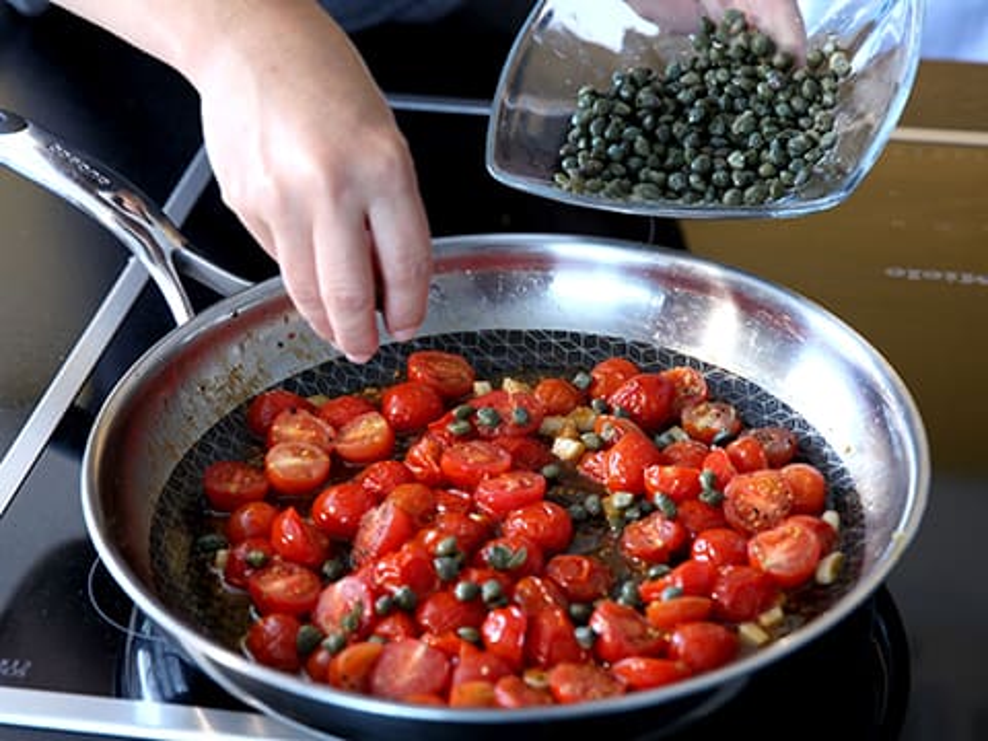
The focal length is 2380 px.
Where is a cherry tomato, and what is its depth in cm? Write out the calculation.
Location: (410, 669)
Endpoints: (371, 674), (449, 665)
Size in the image = √((449 - 371)² + (674 - 665)²) = 79 px
Physical size ≈ 2.4 cm
Distance = focal length · physical size / size in the image = 2380 · 2.4 / 79 = 72.3 cm
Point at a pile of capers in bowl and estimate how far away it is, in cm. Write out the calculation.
Location: (709, 122)
Endpoints: (558, 161), (849, 75)
Size in the image = √((849 - 558)² + (161 - 75)²) = 303 px
Physical size ≈ 11.8 cm
Distance = focal length · physical size / size in the image = 2380 · 11.8 / 303 = 92.7 cm
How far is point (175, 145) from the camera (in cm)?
103.1
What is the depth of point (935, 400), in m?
0.87
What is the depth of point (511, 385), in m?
0.86
